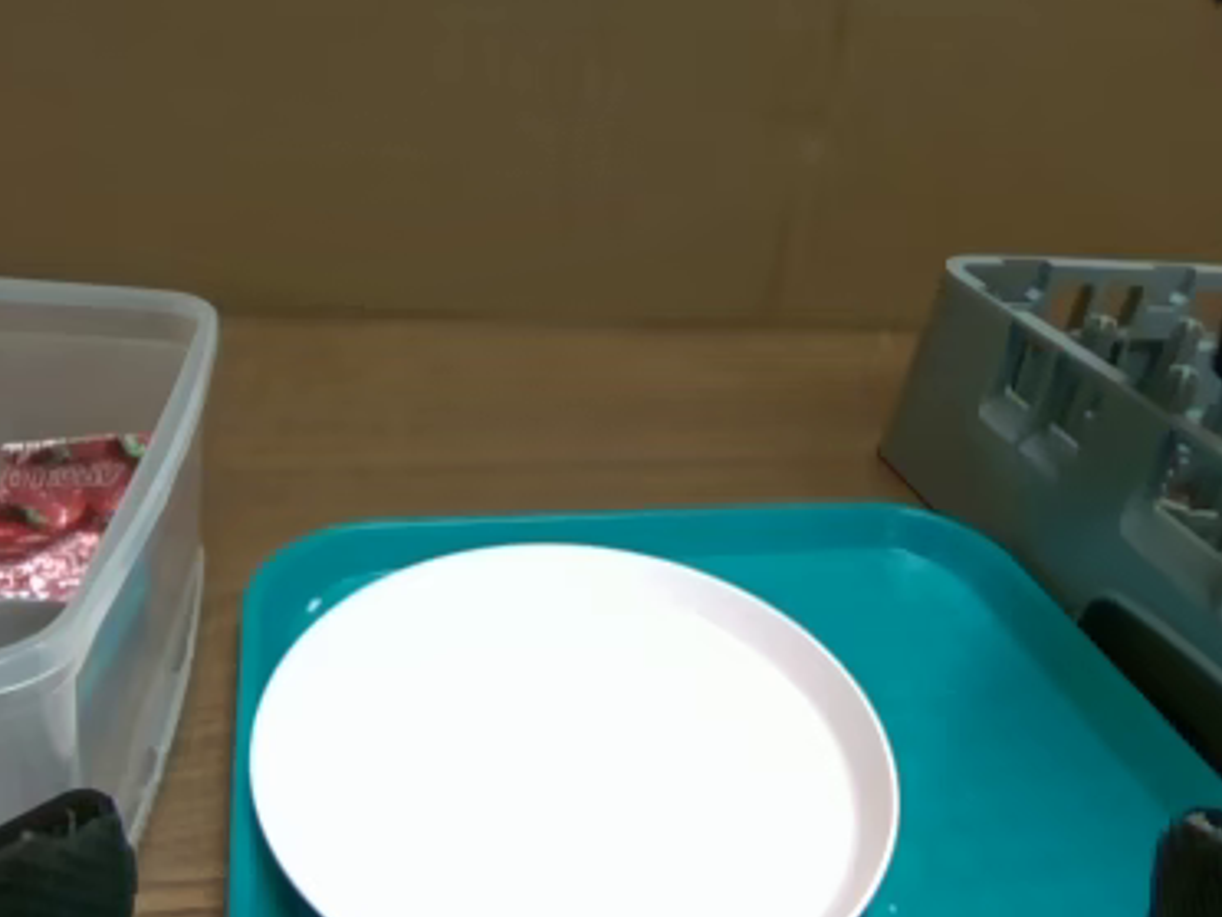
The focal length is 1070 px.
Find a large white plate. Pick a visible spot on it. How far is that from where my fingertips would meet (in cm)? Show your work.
Where the fingertips would meet: pixel (635, 852), depth ≈ 9.5 cm
Large white plate: pixel (573, 783), depth ≈ 32.0 cm
Ahead = object depth − fingertip depth = 32.0 − 9.5 = 22.5 cm
Right of the fingertips ≈ -2.1 cm
Down from the fingertips ≈ 5.9 cm
Total distance = √(ahead² + right² + down²) = √(22.5² + (-2.1)² + 5.9²) = 23.4 cm
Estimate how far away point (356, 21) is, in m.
0.53
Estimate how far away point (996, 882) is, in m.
0.32
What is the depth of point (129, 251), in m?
0.56
